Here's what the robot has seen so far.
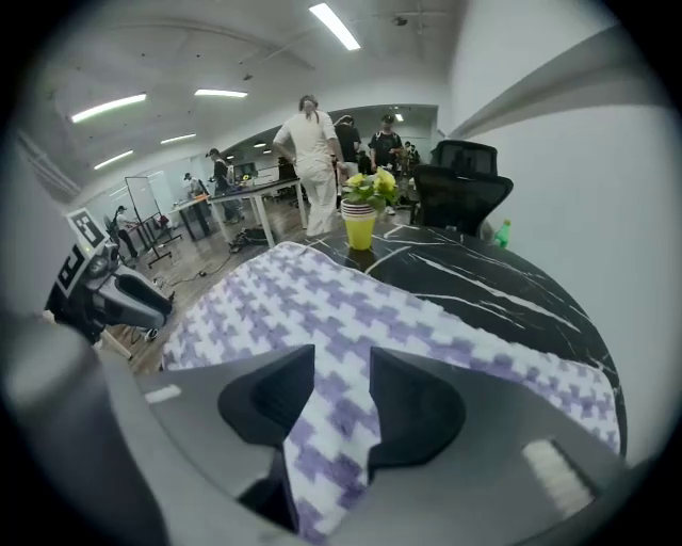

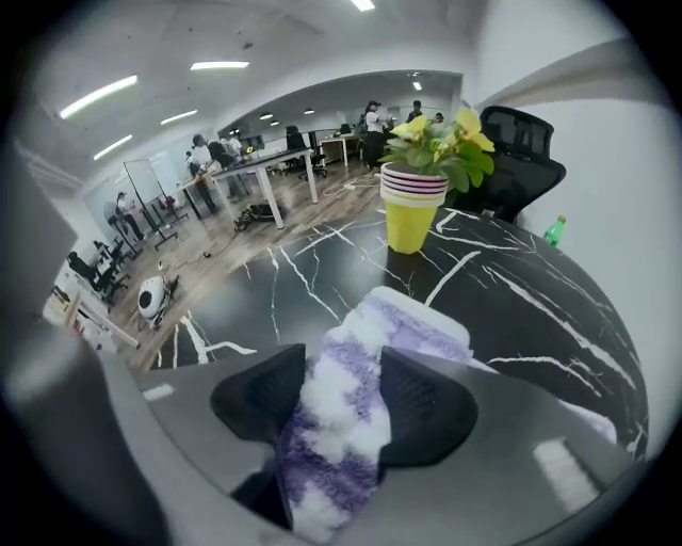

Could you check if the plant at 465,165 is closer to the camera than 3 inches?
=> No.
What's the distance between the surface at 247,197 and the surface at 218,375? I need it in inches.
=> 144.4 inches.
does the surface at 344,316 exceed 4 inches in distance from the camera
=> Yes.
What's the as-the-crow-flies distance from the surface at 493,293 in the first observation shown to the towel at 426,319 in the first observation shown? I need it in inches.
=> 6.3 inches.
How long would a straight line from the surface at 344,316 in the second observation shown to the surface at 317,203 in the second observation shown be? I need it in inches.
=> 89.4 inches.
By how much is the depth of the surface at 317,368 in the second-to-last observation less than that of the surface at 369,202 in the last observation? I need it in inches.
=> 74.4 inches.
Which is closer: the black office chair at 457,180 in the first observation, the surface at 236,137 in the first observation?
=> The black office chair at 457,180 in the first observation.
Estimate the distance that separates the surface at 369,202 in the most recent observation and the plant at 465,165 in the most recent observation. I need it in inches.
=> 82.3 inches.
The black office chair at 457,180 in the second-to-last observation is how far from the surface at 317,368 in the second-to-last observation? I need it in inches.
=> 36.3 inches.
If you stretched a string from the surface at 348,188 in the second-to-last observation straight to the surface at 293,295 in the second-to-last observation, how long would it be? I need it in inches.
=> 9.0 inches.
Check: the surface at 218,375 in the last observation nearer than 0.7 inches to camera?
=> No.
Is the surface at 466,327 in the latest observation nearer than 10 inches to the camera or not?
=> Yes.
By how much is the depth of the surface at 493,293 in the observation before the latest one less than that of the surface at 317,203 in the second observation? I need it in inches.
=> 76.7 inches.
